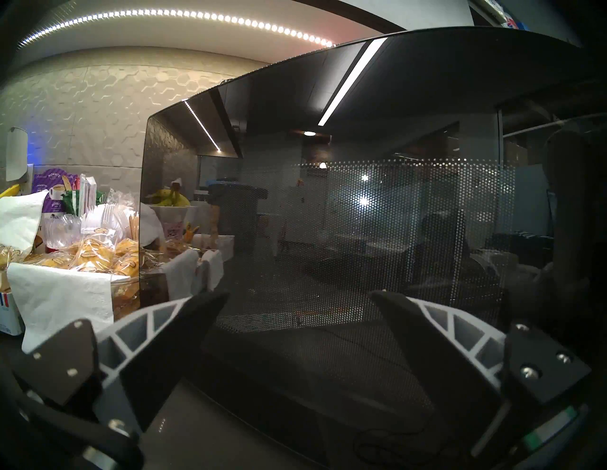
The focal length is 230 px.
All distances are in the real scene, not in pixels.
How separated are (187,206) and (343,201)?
0.16 metres

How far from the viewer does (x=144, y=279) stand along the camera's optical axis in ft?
0.86

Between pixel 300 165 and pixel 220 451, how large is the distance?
0.782 ft

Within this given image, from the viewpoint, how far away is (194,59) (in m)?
0.59

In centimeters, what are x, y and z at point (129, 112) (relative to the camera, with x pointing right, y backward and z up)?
(-47.3, -54.7, 33.1)

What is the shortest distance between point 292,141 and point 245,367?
197mm

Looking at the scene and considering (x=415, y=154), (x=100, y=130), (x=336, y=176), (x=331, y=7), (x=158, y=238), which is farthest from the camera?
(x=100, y=130)

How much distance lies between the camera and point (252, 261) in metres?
0.19

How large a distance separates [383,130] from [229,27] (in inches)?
24.03

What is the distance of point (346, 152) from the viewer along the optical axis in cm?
15.3

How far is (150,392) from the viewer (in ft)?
0.20

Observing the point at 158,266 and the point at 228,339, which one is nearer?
the point at 228,339

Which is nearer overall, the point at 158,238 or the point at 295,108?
the point at 295,108

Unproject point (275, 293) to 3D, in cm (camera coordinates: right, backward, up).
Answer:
(-2.1, -18.2, -4.7)

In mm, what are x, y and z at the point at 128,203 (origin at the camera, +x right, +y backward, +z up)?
(-391, -479, 69)

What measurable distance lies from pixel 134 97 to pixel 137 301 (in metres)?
0.59

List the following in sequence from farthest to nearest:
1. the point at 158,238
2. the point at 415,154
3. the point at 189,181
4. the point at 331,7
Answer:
the point at 331,7 > the point at 158,238 > the point at 189,181 > the point at 415,154

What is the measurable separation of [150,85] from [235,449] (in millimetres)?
802

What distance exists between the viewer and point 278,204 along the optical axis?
0.18m

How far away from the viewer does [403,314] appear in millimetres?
91

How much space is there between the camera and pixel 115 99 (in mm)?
528

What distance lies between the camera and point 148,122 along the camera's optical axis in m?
0.25
